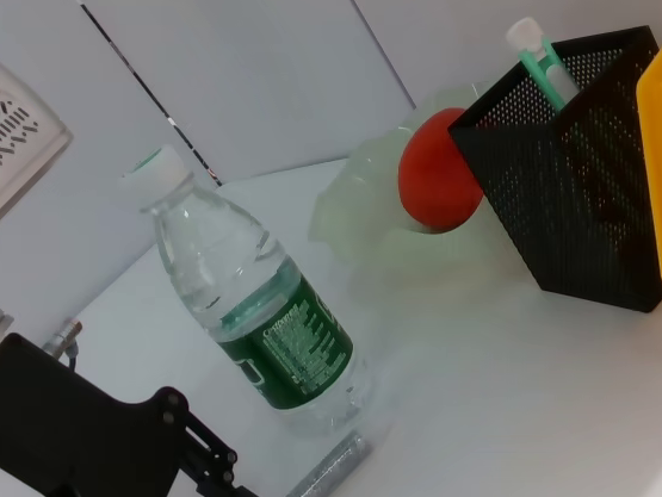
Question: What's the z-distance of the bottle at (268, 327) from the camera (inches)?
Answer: 14.5 in

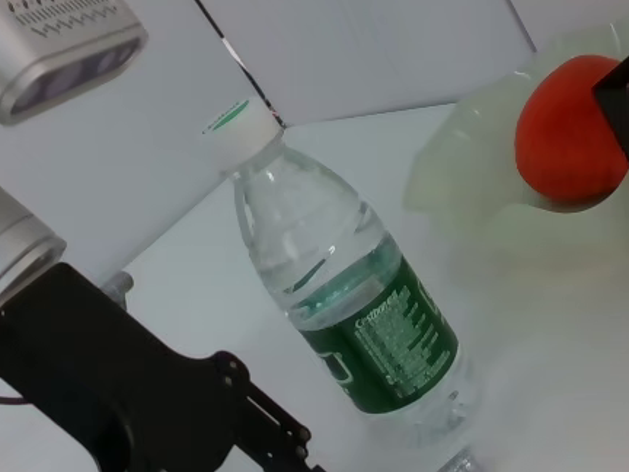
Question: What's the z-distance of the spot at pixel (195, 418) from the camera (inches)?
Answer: 12.5 in

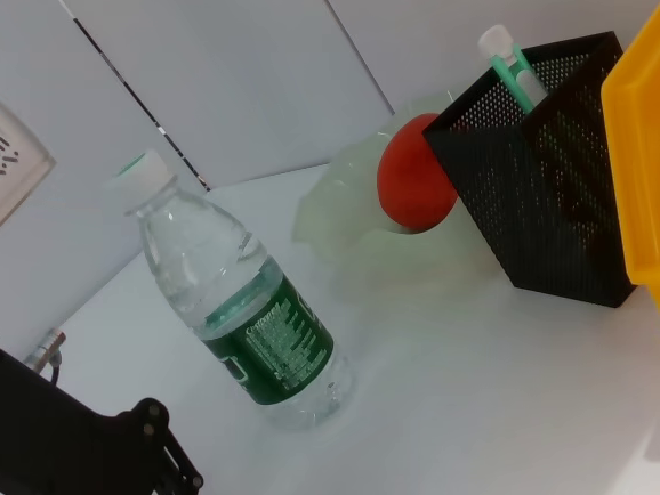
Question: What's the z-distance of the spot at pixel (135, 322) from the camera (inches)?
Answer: 28.4 in

